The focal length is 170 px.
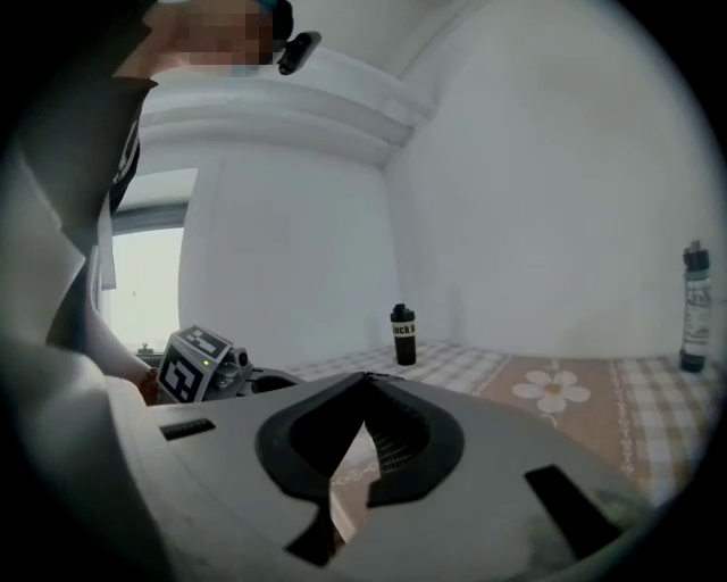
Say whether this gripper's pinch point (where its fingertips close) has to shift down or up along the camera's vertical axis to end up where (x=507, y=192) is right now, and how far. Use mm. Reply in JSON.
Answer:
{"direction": "up", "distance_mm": 376}

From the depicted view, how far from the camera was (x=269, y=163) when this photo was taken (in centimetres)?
69.1

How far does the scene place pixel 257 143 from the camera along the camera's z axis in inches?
25.97

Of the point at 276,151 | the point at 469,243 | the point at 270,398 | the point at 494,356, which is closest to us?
the point at 270,398

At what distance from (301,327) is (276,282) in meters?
0.22

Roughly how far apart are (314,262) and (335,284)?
0.480ft

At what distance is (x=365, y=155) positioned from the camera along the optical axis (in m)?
0.92

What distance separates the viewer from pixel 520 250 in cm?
43.1

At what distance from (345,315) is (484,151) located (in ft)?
3.01

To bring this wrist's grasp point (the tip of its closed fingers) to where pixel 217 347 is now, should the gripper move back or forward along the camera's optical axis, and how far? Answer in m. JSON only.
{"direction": "forward", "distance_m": 0.053}

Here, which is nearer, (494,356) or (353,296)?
(494,356)

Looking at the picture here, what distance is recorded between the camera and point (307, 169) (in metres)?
0.78

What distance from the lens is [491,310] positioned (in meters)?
0.53

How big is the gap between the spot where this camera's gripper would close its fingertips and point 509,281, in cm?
61.9

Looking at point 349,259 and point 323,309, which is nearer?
point 323,309

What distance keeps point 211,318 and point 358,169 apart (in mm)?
1096

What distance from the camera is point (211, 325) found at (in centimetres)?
53.0

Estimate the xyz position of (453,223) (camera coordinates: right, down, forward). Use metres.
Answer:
(0.374, -0.266, 0.644)

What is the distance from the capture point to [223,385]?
0.14m

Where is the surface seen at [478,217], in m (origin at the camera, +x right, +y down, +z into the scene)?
(0.430, -0.261, 0.547)

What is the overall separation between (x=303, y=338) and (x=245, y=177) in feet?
2.63

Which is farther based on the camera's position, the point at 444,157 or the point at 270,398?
the point at 444,157

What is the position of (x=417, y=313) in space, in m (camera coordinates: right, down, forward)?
(0.277, 0.136, 0.861)

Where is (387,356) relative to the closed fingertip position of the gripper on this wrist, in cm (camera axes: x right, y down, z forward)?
(10.6, 23.6, 57.4)

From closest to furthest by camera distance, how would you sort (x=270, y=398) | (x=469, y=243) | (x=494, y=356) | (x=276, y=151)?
(x=270, y=398), (x=494, y=356), (x=469, y=243), (x=276, y=151)

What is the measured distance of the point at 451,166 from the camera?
1.982 ft

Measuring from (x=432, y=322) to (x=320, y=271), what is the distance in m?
0.58
